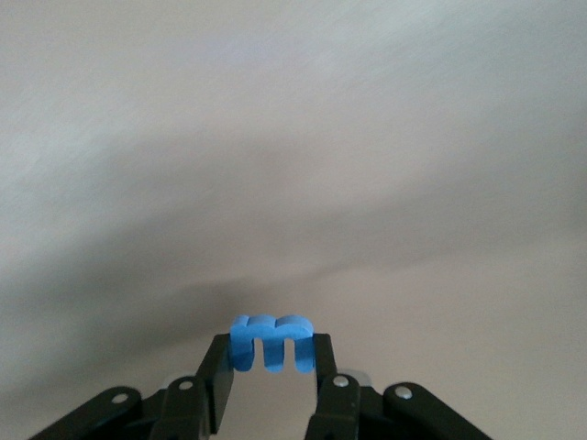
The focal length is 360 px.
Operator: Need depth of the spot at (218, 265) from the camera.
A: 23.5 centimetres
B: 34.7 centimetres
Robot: A
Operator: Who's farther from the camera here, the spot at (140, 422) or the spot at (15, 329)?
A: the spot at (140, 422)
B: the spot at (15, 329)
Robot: B
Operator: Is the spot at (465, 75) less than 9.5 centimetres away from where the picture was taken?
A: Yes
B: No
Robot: B
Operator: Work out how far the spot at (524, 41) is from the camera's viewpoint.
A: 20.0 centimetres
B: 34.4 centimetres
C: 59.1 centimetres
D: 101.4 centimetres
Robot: A
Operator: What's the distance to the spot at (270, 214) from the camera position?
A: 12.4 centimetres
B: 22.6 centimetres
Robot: B
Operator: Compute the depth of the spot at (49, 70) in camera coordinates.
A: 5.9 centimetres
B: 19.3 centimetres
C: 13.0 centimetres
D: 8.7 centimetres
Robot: B
